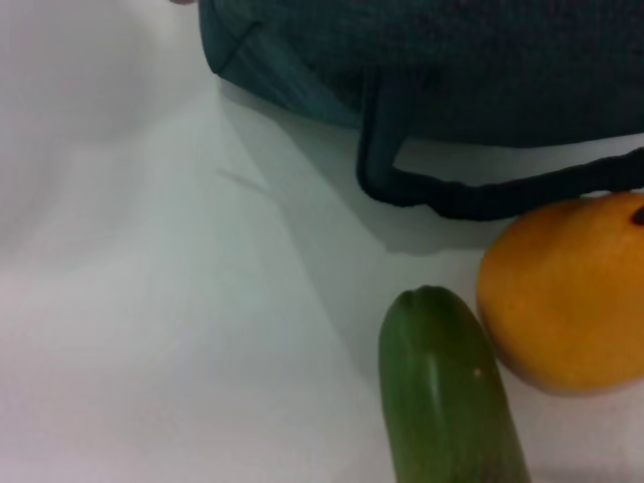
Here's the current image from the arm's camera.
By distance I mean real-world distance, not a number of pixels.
Euclidean the spot at pixel (x=199, y=419)–the spot at pixel (x=260, y=459): 30 mm.
point-to-point distance the spot at pixel (x=25, y=440)–the spot at pixel (x=134, y=301): 70 mm.
depth reading for the spot at pixel (x=357, y=374): 262 mm.
Distance (the spot at pixel (x=282, y=304), the spot at pixel (x=357, y=374)): 46 mm.
